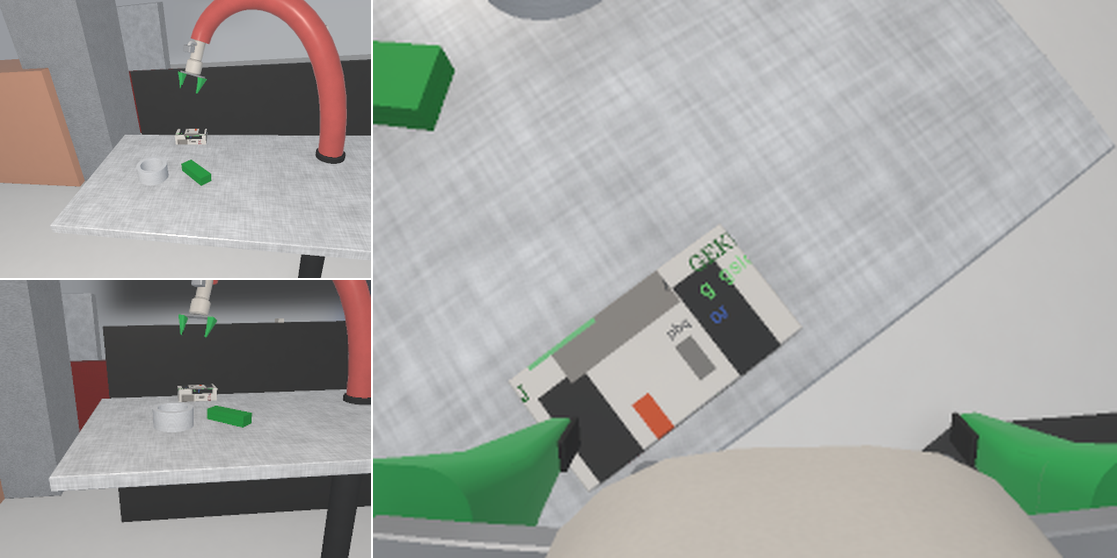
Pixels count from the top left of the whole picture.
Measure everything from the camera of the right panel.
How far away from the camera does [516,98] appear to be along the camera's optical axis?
0.370 metres

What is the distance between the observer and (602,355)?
11.87 inches

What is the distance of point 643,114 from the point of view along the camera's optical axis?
1.227ft

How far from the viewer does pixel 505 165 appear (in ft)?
1.182

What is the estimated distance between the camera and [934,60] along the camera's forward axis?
40.0 cm

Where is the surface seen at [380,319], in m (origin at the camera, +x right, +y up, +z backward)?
(-0.197, -0.020, -0.335)

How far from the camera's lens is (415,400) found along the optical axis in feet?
1.072

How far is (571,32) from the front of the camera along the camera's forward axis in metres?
0.383

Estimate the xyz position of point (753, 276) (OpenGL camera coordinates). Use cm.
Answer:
(0.4, 0.1, -31.6)

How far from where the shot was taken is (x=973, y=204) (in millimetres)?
380
